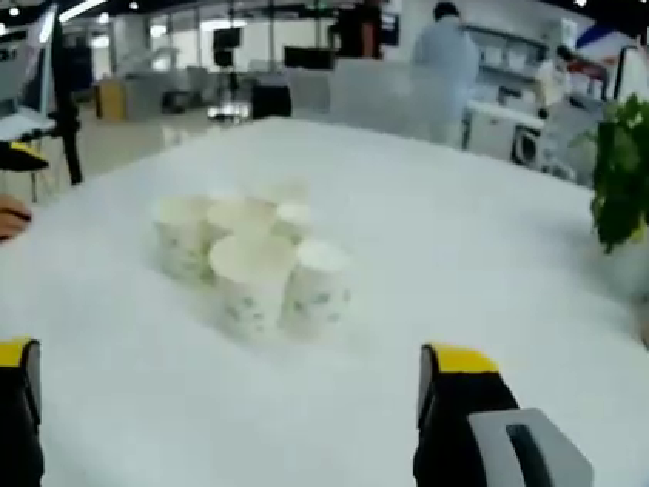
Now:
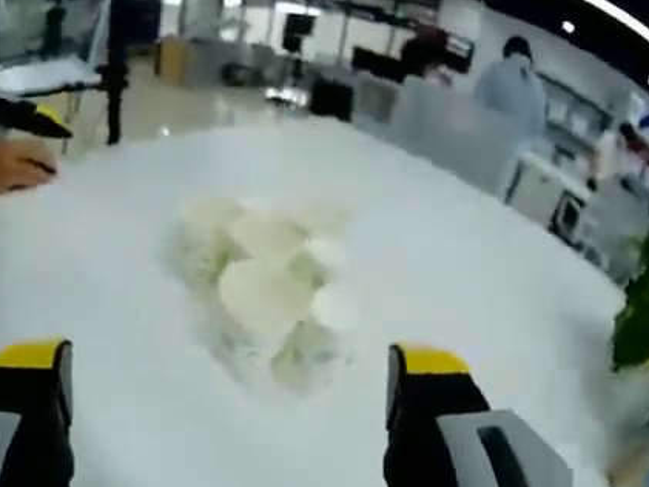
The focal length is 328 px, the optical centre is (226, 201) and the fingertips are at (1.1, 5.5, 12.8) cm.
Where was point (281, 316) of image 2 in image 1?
[274, 272]
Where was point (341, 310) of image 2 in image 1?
[327, 254]
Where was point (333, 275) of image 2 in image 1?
[310, 231]
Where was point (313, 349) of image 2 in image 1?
[310, 295]
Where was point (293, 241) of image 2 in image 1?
[267, 212]
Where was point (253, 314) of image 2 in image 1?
[247, 274]
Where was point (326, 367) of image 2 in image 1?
[326, 308]
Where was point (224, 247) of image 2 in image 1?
[205, 237]
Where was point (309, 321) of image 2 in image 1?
[299, 269]
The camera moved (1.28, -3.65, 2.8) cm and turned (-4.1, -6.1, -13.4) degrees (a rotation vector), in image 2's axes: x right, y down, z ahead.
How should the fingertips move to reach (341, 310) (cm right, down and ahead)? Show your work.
In image 1: (327, 254)
Lens distortion: too large to triangulate
Depth ≈ 23.5 cm
Right of the camera ≈ 8.9 cm
Down from the camera ≈ 8.5 cm
Offset = (right, down, depth) - fingertips = (8.9, 8.5, 23.5) - (1.1, 5.5, 12.8) = (7.8, 3.0, 10.7) cm
Between the fingers? no
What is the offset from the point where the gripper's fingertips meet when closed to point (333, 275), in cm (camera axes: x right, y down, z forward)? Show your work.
In image 1: (310, 231)
Lens distortion: small
With the camera's turn undone = (310, 231) rotated by (4.1, 6.1, 13.4) degrees = (341, 231)
Shift in y = 231 - 275 = -44 px
Pixels from centre = 231 - 201 = 30 px
Depth = (focal length × move down - pixels from centre × move ahead) / shift = (328 × (-3.65) - 30 × 2.8) / (-44) = (-1197.2 - 84) / (-44) = -1281.2 / (-44) = 29.1 cm
Right of the camera ≈ 10.0 cm
Down from the camera ≈ 6.9 cm
Offset = (right, down, depth) - fingertips = (10.0, 6.9, 29.1) - (1.1, 5.5, 12.8) = (8.9, 1.4, 16.3) cm
Between the fingers? no
